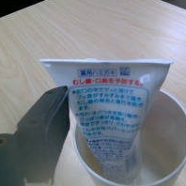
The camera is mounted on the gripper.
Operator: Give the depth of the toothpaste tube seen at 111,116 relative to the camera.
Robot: 11.0 cm
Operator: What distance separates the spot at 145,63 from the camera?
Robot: 9.1 cm
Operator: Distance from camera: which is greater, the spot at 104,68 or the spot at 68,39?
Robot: the spot at 68,39
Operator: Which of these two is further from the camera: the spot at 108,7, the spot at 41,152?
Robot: the spot at 108,7
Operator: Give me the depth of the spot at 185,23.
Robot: 36.2 cm
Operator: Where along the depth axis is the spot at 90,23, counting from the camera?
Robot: 41.6 cm
